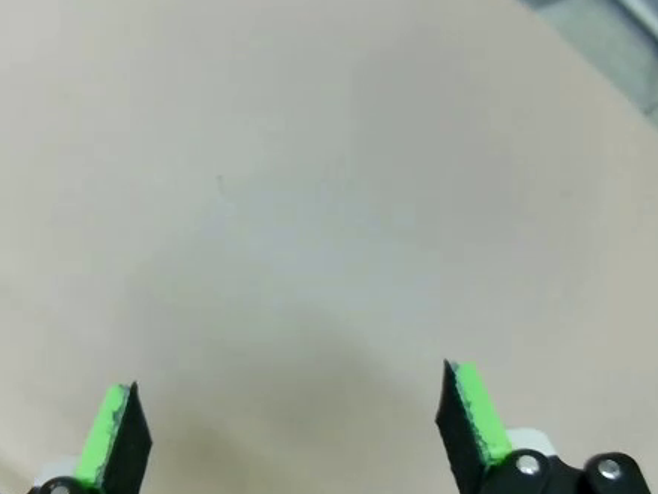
**Question:** What distance separates pixel <281, 63> from the camera? Answer in cm. Number only.
**Answer:** 26

**Question:** Quick one: depth of pixel <191, 144>? Answer in cm. Number only.
**Answer:** 25

**Question:** distance camera pixel <346, 312>
Answer in cm. Number only.
**Answer:** 26

**Question:** What's the camera's distance to pixel <342, 199>? Answer in cm. Number only.
**Answer:** 26

**Question:** Estimate how far from the lens pixel <185, 385> is. Answer in cm. Number only.
**Answer:** 24

**Question:** For this image, determine the depth of pixel <38, 442>. Answer in cm. Number only.
**Answer:** 22

